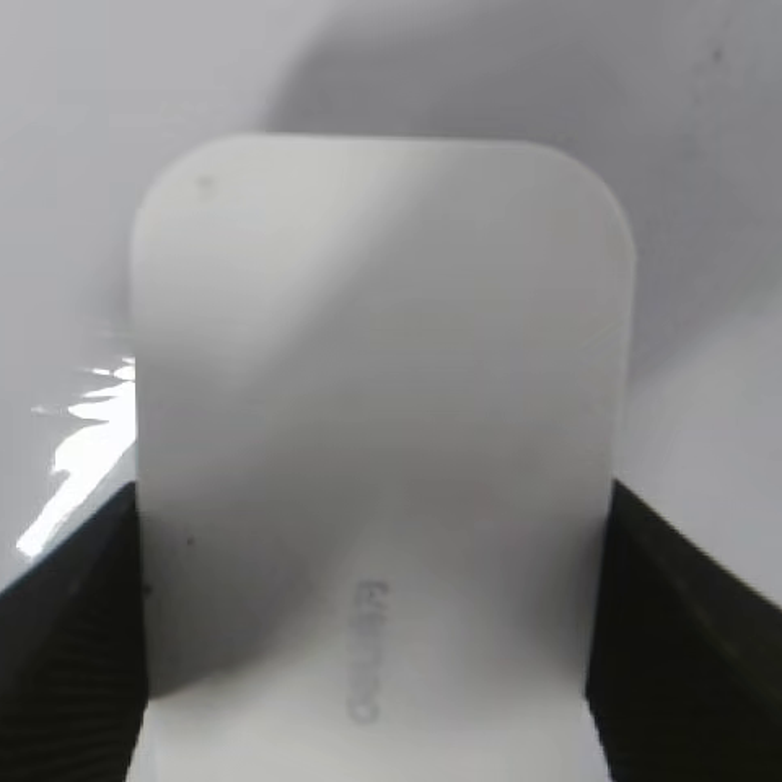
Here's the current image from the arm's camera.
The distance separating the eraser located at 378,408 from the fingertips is 0.029 m.
